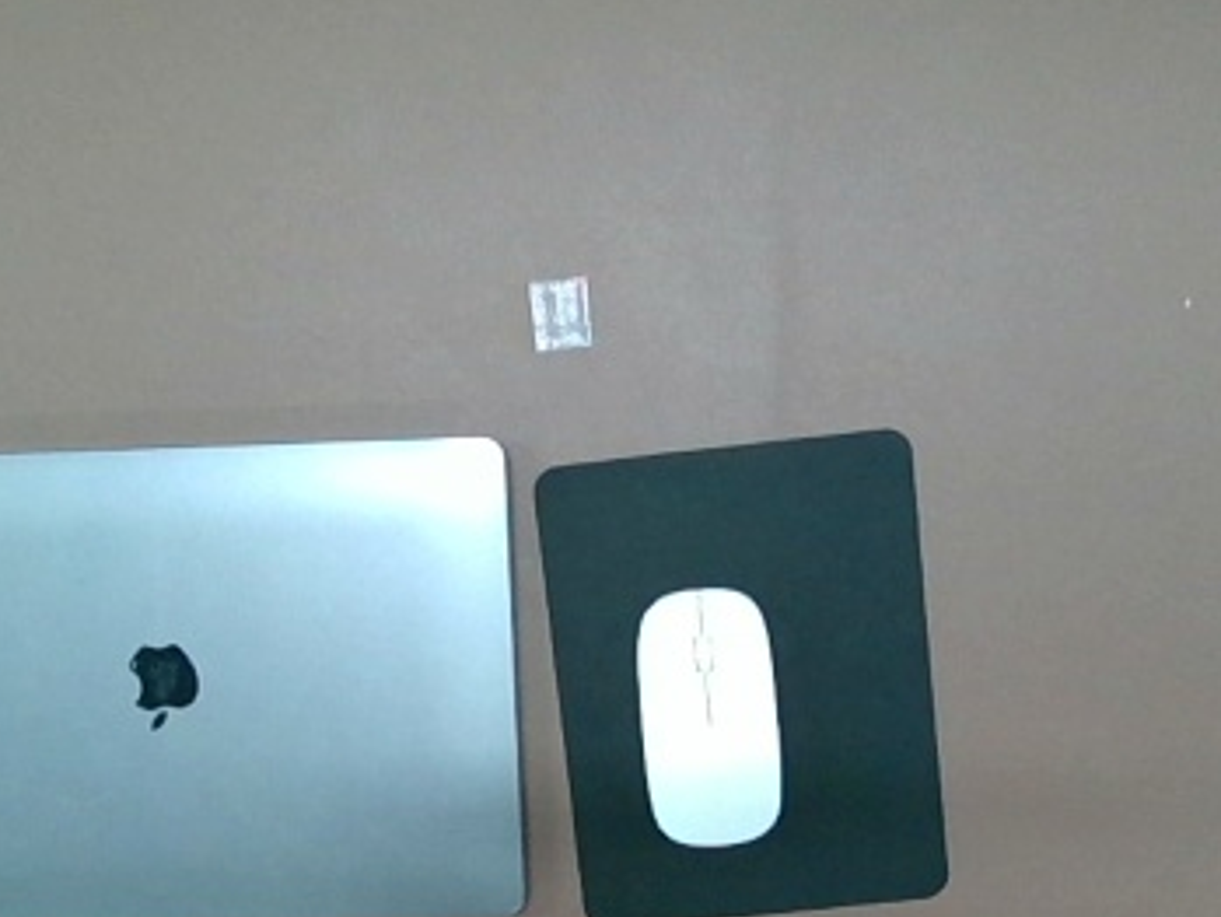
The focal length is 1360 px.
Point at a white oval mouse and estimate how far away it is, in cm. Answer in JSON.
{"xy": [704, 638], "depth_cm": 59.1}
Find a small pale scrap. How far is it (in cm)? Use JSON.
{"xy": [558, 299], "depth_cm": 57.7}
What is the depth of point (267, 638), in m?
0.589
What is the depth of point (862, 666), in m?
0.591
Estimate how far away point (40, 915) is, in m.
0.613
